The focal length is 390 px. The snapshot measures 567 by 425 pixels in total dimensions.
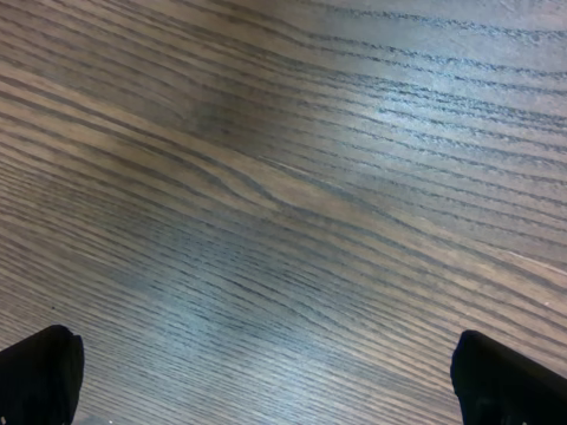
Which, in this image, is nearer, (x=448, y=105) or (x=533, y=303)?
(x=448, y=105)

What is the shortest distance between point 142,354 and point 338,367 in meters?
0.098

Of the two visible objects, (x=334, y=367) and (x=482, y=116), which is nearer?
(x=482, y=116)

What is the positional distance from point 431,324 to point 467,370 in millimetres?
88

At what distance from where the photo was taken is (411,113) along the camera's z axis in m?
0.151

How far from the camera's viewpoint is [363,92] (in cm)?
15.0

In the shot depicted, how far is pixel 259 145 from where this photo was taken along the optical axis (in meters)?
0.157

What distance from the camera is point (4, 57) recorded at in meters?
0.152

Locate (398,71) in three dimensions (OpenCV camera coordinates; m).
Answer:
(0.043, -0.053, 0.147)

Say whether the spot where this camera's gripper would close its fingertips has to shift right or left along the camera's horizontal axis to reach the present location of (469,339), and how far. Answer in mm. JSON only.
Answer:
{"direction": "right", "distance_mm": 50}

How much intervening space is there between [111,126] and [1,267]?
9.4 centimetres

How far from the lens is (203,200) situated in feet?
0.541

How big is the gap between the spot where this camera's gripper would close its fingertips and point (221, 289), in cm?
8.4

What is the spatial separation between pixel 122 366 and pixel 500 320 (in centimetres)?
18.2

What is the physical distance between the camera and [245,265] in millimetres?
172

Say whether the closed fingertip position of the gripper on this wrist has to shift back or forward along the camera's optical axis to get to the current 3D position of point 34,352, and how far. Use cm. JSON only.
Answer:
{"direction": "back", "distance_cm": 1.8}

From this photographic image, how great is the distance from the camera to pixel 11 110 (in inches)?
6.22

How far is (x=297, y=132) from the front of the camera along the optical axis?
0.509ft

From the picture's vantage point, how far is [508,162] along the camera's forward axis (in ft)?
0.506

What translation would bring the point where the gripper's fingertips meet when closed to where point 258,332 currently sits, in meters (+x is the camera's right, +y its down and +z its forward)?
(-0.006, 0.023, 0.086)

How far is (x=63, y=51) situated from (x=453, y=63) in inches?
6.02

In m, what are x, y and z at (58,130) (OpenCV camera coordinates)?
(-0.097, -0.036, 0.159)

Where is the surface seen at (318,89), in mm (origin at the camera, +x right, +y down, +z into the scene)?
(13, -48, 150)

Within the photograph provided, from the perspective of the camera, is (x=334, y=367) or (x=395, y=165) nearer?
(x=395, y=165)

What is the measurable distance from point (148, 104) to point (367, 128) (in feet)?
0.294
